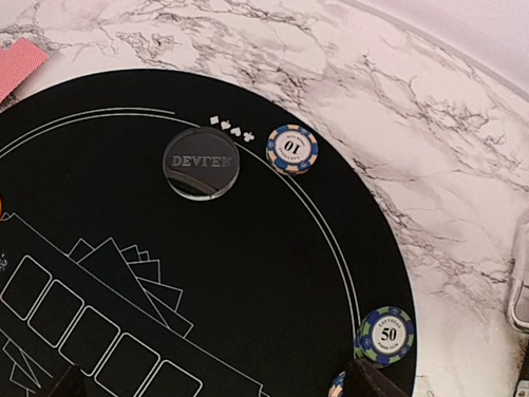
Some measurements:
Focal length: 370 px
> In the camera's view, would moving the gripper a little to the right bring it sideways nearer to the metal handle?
yes
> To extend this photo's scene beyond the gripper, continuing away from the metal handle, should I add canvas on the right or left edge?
left
